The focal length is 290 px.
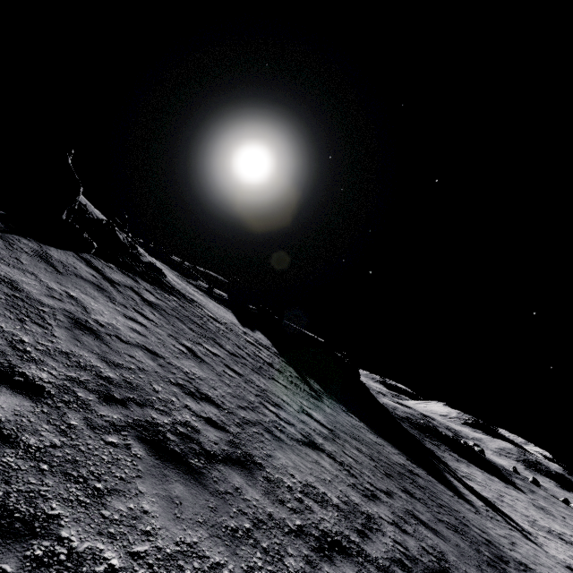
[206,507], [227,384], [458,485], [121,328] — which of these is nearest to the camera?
[206,507]

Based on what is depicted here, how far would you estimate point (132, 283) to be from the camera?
14.4 meters

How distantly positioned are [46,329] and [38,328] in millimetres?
126

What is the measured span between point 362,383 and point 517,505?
19.1 m

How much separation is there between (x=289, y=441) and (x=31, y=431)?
6.45 metres

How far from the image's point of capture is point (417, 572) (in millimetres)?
6145

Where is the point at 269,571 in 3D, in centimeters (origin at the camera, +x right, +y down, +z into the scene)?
(-23, 380, 382)

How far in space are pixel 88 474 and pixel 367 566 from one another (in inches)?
202

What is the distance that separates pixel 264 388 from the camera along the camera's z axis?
39.8 ft

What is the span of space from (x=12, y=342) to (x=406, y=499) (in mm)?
12416

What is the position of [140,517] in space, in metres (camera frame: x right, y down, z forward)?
(-1.73, 2.74, 3.39)

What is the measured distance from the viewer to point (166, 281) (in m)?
21.4

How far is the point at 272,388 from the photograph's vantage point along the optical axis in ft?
42.6

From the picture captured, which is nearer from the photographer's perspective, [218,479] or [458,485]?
[218,479]

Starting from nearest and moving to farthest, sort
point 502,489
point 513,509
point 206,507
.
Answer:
point 206,507 → point 513,509 → point 502,489

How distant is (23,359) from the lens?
4633 millimetres

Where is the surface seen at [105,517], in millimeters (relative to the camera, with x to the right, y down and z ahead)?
(-1992, 2534, 3148)

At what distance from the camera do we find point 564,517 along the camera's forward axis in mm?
37094

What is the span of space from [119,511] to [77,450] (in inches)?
39.0

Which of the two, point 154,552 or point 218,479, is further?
point 218,479

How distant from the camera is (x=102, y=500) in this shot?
3.30m

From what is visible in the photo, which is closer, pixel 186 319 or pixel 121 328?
pixel 121 328

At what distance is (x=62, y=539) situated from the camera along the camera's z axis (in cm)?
271
